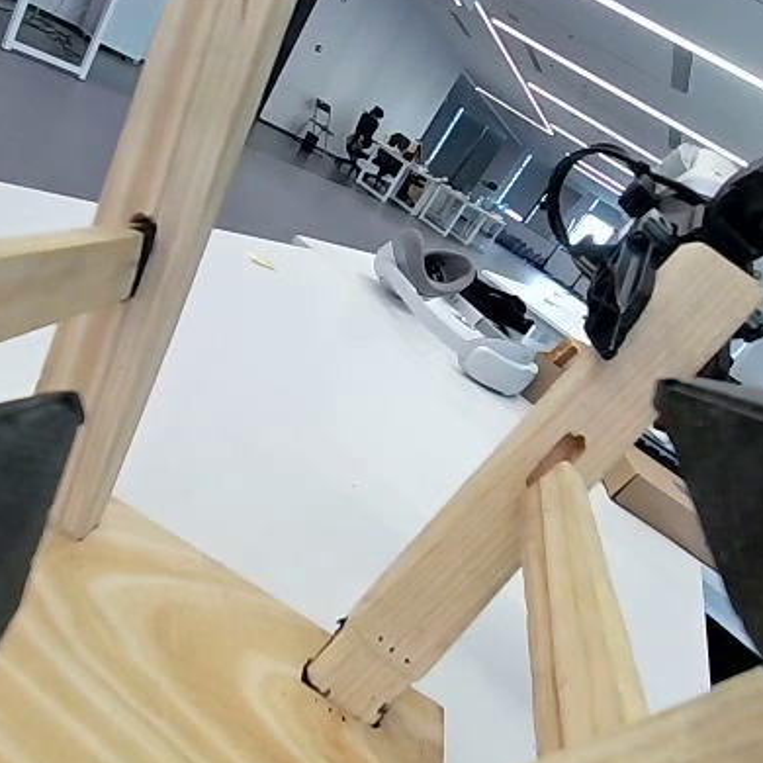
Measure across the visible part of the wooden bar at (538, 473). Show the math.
Physical span ≈ 23.8 cm
Edge pixels: (333, 701), (728, 264)
Span in pixels = √((728 - 333)² + (701 - 264)²) = 589 px
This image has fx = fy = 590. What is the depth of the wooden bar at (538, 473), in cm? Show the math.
Depth = focal length × physical span / span in pixels = 590 × 23.8 / 589 = 23.8 cm
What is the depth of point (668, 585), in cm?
58.7
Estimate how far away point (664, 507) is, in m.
0.681
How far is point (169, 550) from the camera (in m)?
0.274
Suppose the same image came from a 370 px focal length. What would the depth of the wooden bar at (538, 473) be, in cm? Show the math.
Depth = focal length × physical span / span in pixels = 370 × 23.8 / 589 = 15.0 cm
